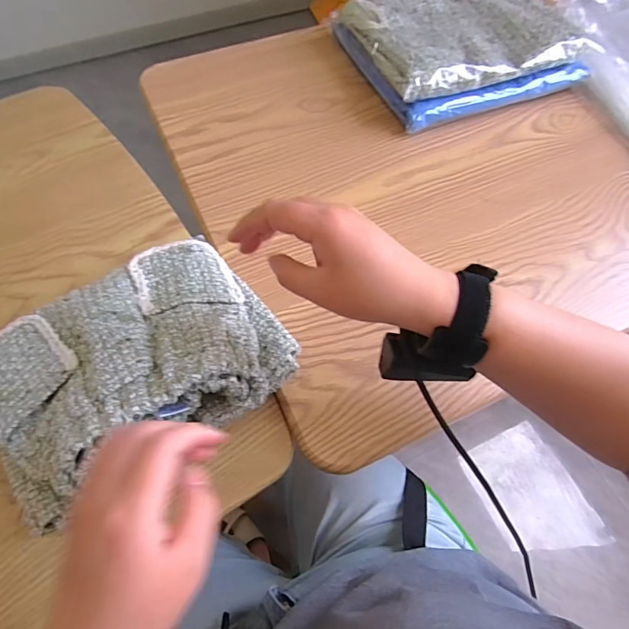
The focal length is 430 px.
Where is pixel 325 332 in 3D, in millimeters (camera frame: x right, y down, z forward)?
(11, 18, 423)

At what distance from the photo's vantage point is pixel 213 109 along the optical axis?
583mm

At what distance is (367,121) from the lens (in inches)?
22.34

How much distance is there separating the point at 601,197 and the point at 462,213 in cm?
17.5

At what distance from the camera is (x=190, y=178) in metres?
0.519

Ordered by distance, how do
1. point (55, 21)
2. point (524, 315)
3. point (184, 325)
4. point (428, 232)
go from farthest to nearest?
1. point (55, 21)
2. point (428, 232)
3. point (184, 325)
4. point (524, 315)

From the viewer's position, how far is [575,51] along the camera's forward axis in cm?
55.5

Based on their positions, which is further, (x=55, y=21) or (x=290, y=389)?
(x=55, y=21)

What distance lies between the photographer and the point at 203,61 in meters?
0.641

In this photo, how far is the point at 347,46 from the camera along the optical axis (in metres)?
0.627

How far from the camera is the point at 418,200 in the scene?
509mm

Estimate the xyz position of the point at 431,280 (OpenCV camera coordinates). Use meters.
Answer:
(0.072, -0.020, 0.264)

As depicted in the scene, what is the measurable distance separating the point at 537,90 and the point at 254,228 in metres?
0.507

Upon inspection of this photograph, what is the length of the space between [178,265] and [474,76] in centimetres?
41.6

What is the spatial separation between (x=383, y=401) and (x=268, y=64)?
513 millimetres

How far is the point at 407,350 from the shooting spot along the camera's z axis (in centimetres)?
31.1

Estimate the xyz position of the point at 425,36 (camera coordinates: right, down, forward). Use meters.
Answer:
(0.141, -0.348, 0.560)

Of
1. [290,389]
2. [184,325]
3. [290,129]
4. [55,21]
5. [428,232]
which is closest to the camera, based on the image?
[184,325]

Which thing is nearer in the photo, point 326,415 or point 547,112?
point 326,415

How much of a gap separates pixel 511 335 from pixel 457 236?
247 millimetres

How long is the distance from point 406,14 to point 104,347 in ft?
1.854

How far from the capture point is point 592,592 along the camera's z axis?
36.71 inches

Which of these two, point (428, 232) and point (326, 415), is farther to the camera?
point (428, 232)
